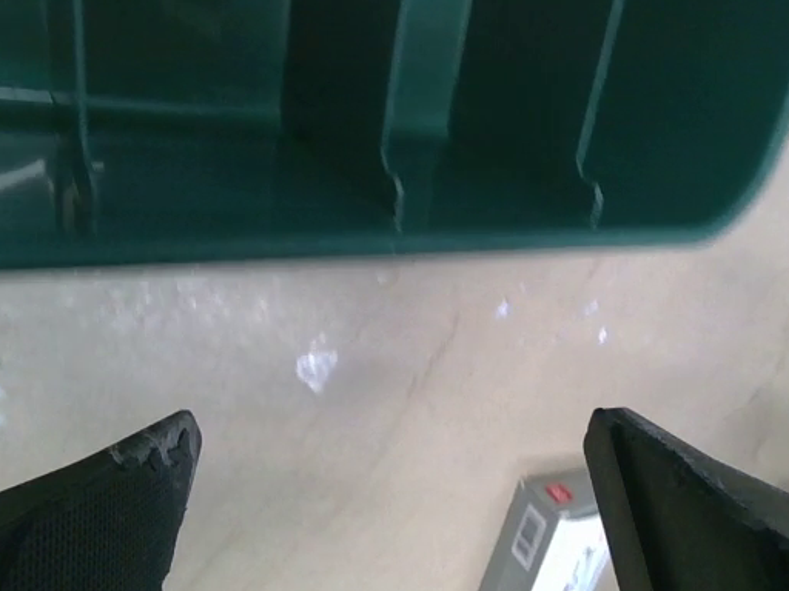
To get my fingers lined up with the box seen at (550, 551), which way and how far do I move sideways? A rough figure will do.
right 0.06 meters
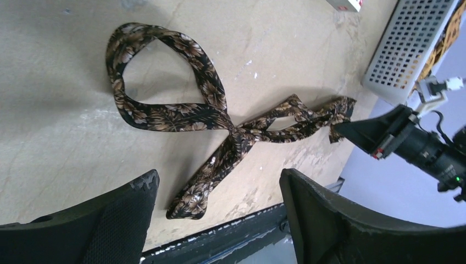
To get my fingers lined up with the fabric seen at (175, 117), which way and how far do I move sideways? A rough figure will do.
left 0.04 meters
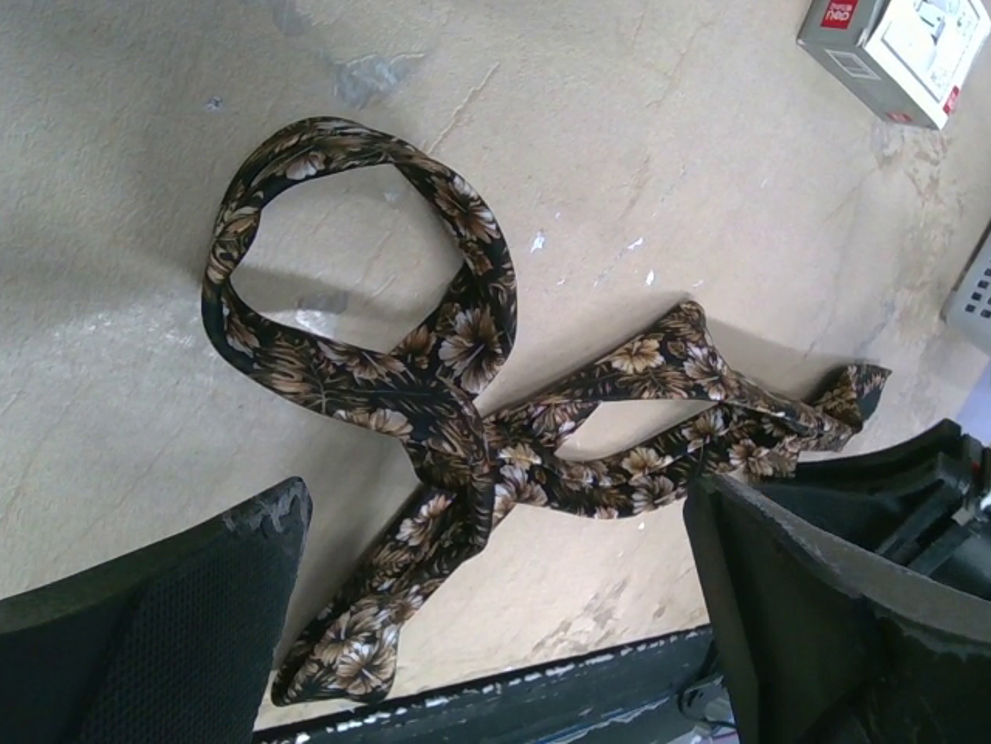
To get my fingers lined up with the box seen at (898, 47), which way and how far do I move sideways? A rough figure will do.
right 0.16 meters
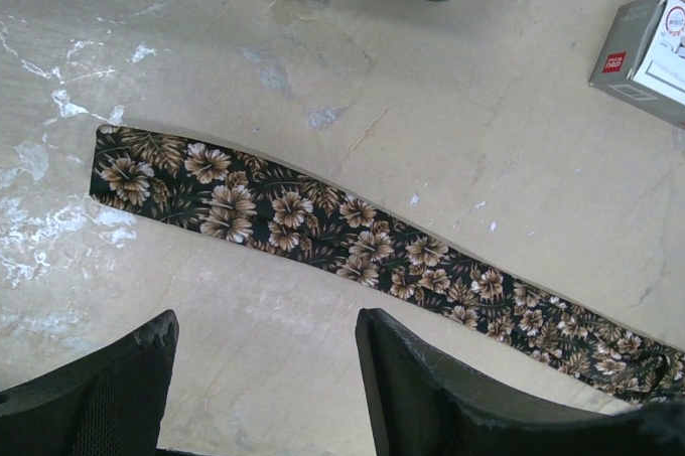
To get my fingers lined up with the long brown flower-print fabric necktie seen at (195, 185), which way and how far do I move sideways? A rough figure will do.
left 0.05 meters
